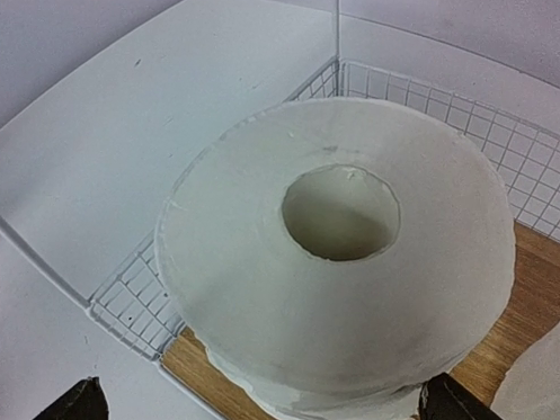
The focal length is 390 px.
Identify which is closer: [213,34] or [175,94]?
[175,94]

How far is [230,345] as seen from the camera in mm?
94

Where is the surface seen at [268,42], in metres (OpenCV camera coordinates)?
(-0.011, -0.186, 0.402)

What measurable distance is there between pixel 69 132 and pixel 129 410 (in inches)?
11.09

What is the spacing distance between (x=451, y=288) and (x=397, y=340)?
2.1cm

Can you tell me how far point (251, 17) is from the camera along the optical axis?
44.6cm

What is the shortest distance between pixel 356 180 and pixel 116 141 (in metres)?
0.27

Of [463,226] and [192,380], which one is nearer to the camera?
[463,226]

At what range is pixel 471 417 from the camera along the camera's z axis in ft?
0.23

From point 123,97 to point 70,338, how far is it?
25.6 centimetres

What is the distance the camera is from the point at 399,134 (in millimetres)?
132

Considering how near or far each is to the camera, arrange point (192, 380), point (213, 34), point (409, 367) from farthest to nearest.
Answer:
point (213, 34) > point (192, 380) > point (409, 367)

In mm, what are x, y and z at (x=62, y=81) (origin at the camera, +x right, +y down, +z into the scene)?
(-273, -163, 418)

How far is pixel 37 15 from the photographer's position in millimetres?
367

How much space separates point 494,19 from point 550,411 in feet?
1.28

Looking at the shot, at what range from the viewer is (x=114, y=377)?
199mm

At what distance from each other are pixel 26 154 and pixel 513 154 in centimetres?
45.2

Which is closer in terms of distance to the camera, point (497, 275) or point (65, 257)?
point (497, 275)

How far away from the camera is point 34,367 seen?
0.668 ft

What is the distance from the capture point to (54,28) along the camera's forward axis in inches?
15.51

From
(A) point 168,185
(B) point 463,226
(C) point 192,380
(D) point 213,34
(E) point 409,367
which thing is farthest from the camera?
(D) point 213,34

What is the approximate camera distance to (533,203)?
23.8 cm

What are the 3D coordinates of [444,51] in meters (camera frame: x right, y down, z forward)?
(0.176, -0.168, 0.363)
